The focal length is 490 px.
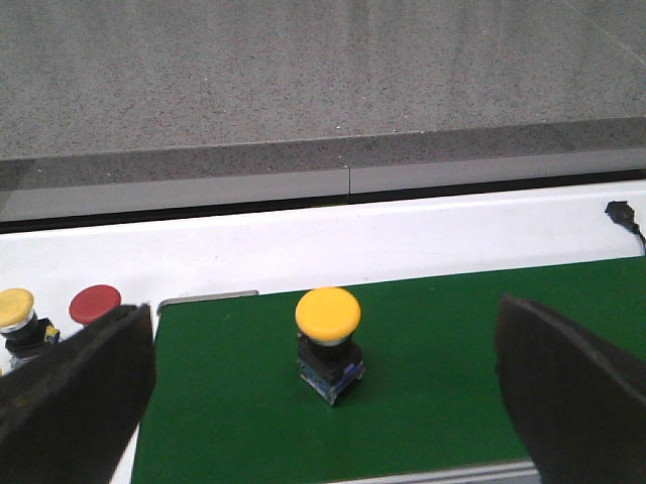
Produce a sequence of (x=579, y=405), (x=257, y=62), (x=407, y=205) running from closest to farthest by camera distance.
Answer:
(x=579, y=405) → (x=407, y=205) → (x=257, y=62)

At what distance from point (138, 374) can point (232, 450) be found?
0.243m

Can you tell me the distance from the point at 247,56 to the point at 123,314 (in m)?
0.630

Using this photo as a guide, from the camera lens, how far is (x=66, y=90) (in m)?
0.612

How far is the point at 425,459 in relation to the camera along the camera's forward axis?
29.8 centimetres

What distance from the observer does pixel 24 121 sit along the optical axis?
1.827 ft

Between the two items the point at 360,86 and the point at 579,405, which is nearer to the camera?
the point at 579,405

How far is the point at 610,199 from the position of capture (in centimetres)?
57.2

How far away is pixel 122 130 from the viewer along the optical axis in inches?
21.18

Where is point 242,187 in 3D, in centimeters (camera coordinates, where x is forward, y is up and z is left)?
(55.9, 3.7, 9.2)

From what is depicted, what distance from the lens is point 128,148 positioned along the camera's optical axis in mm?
511

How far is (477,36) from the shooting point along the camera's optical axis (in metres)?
0.697

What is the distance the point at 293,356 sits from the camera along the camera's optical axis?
35.4 cm

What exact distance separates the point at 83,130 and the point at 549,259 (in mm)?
510

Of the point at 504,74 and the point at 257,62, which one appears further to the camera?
the point at 257,62

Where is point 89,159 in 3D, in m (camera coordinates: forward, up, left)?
(0.512, 0.061, 0.241)

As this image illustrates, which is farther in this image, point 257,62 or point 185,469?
point 257,62

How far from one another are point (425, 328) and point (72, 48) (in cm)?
63.3

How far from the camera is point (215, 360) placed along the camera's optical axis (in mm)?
354

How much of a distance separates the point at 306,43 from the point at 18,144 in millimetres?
381

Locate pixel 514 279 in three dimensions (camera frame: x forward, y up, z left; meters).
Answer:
(0.398, -0.048, -0.152)

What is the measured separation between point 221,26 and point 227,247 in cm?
39.1

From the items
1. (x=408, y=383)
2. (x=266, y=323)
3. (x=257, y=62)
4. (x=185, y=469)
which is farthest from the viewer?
(x=257, y=62)
